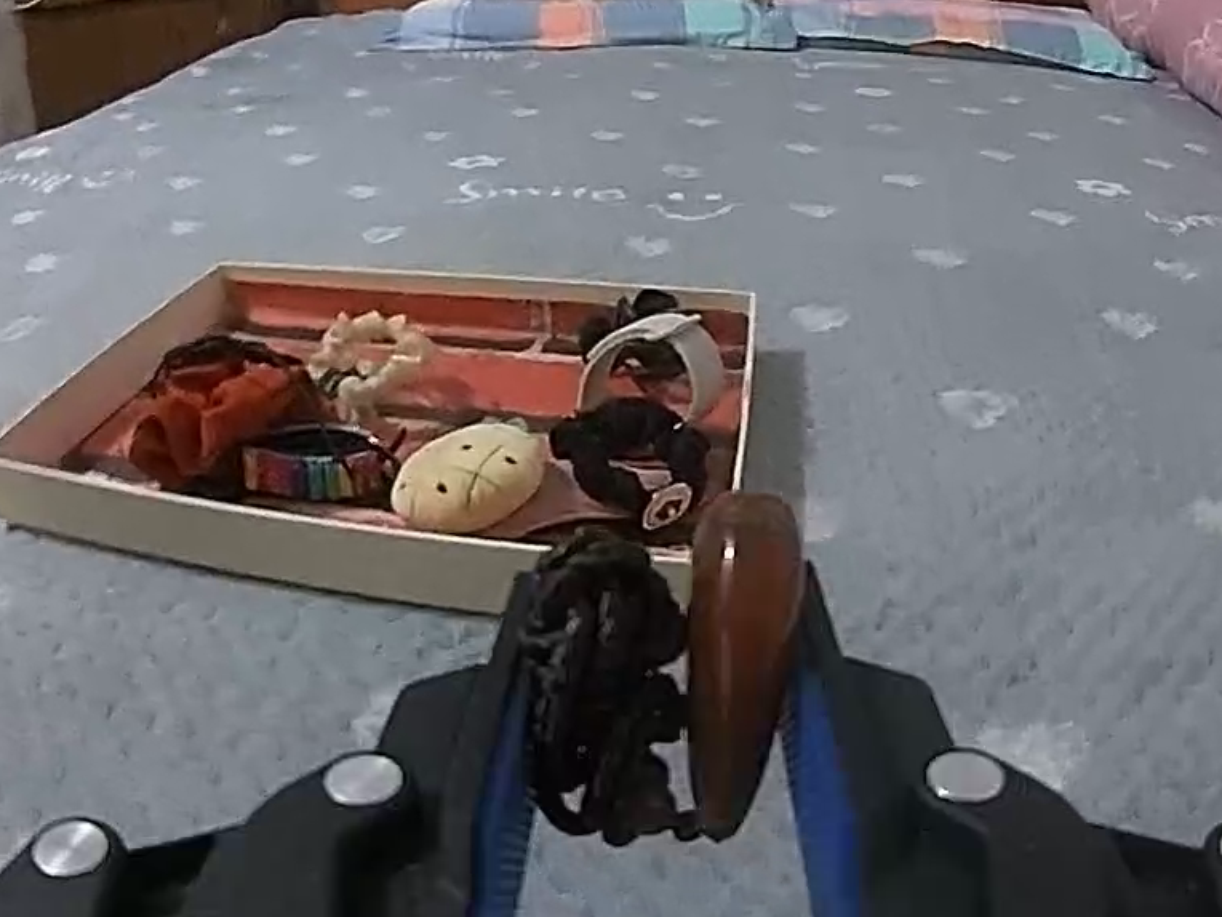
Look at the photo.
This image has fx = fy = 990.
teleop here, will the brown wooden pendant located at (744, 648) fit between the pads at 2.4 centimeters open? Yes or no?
yes

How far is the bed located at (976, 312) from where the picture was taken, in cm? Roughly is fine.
about 59 centimeters

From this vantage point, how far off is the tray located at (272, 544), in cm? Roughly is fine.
about 35 centimeters

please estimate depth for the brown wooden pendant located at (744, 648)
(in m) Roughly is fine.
about 0.10 meters

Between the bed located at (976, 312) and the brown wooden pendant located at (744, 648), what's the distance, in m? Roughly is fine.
about 0.53 meters

